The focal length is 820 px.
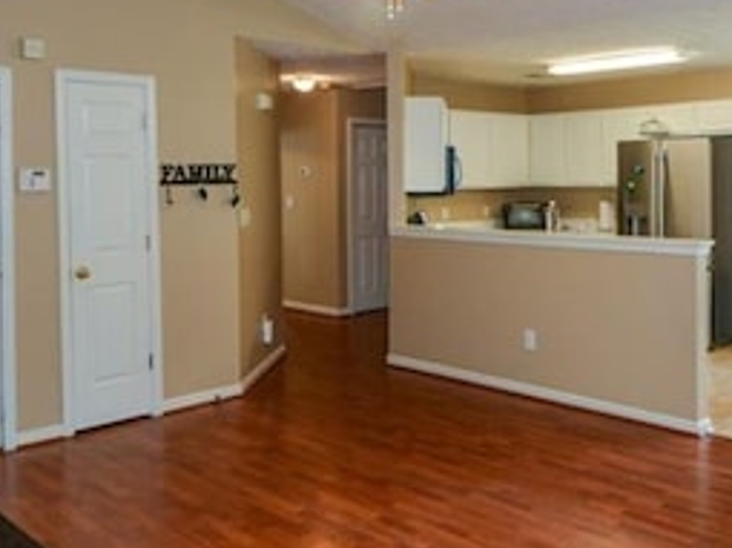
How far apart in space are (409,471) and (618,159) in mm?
4047

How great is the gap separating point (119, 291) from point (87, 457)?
38.4 inches

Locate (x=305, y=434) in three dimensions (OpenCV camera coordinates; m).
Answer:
(-0.30, 0.87, 4.91)

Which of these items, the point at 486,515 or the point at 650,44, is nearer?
the point at 486,515

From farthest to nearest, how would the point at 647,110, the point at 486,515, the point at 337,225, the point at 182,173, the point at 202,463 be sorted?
the point at 337,225, the point at 647,110, the point at 182,173, the point at 202,463, the point at 486,515

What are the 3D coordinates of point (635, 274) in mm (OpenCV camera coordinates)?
(1595, -3, 4701)

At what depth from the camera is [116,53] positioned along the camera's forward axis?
501 cm

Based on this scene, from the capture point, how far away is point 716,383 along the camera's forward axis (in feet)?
18.0

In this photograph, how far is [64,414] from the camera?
16.7ft

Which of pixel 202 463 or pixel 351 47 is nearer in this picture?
pixel 202 463

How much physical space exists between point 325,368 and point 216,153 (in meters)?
1.90

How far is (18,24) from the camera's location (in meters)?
4.66

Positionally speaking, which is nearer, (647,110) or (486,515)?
(486,515)

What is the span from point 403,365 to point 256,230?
1.47 m

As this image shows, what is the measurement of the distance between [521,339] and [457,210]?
2.53 metres

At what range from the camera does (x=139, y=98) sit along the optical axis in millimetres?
5136

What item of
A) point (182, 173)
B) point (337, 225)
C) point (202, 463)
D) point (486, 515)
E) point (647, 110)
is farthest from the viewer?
point (337, 225)

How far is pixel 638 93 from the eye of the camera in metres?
7.25

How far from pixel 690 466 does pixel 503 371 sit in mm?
1712

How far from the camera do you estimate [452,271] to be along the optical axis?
5.88 meters

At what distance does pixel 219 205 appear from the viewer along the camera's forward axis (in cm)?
556

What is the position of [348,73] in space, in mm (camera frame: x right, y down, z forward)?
(-131, -1774, 7120)

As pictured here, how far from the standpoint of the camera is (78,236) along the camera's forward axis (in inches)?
199
